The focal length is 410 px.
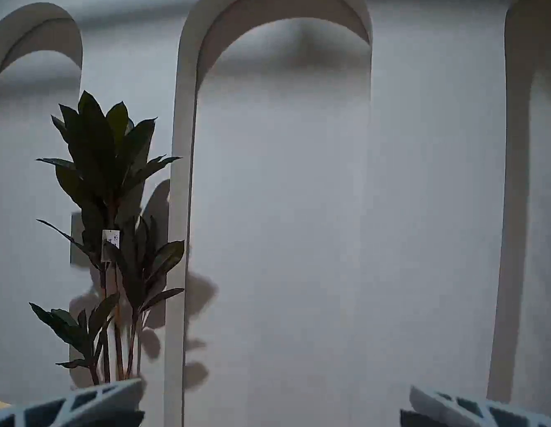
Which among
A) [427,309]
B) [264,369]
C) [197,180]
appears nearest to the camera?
[427,309]

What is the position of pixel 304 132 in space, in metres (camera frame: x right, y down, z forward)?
(0.124, -0.358, 1.798)

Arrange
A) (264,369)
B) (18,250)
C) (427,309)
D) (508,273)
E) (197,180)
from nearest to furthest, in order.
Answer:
(427,309) → (508,273) → (264,369) → (197,180) → (18,250)

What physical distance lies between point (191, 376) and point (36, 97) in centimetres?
169.6

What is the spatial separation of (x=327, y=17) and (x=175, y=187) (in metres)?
1.00

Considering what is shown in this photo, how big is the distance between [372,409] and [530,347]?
2.308 feet

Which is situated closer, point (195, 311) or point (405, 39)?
point (405, 39)

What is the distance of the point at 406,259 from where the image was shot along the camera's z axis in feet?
4.82

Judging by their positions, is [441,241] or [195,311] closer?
[441,241]

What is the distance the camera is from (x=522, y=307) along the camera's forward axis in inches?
60.06

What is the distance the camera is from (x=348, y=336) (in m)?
1.66

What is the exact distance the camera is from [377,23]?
1583 mm

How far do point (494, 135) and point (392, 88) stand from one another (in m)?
0.41

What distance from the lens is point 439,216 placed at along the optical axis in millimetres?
1459

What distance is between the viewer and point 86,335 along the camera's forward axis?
4.774ft

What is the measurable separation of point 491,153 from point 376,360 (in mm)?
870

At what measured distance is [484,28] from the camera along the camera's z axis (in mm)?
1495

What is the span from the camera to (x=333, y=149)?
176.0 centimetres

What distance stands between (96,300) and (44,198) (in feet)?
2.31

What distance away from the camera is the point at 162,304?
5.450ft

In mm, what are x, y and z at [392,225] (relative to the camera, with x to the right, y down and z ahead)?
(436, 39, 1491)

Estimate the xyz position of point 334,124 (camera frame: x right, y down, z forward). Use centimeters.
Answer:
(25.3, -38.5, 177.0)

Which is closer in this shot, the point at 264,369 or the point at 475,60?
the point at 475,60
